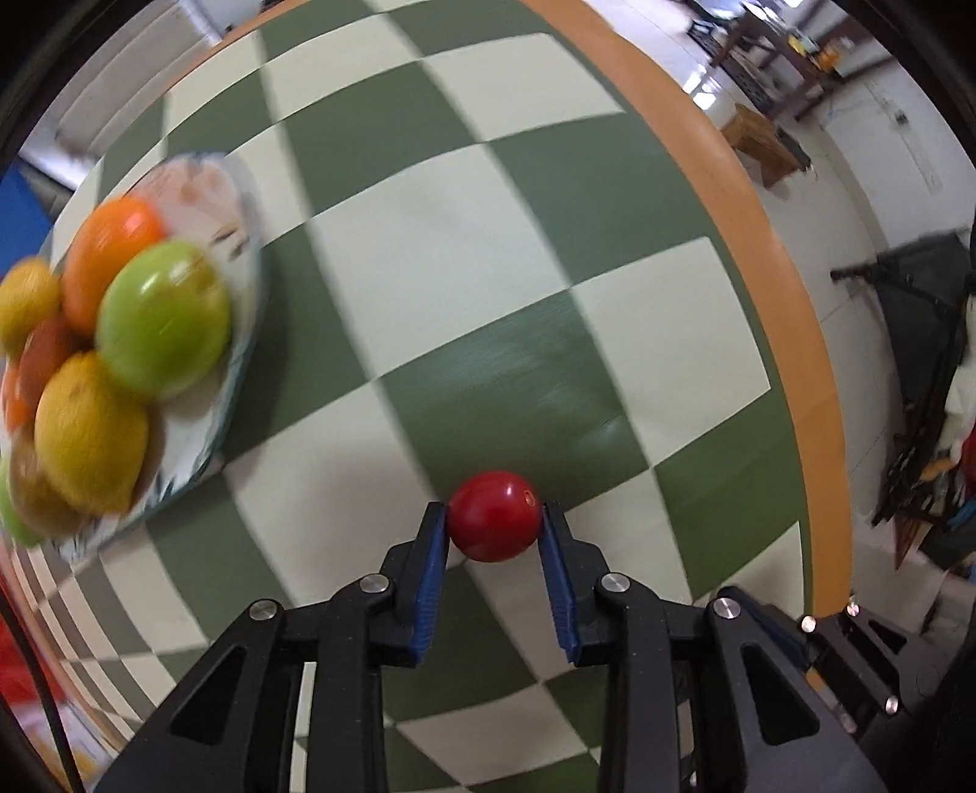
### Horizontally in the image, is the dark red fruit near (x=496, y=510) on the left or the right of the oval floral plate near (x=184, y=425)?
Right.

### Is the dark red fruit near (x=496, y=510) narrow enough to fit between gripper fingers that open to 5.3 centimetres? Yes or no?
Yes.

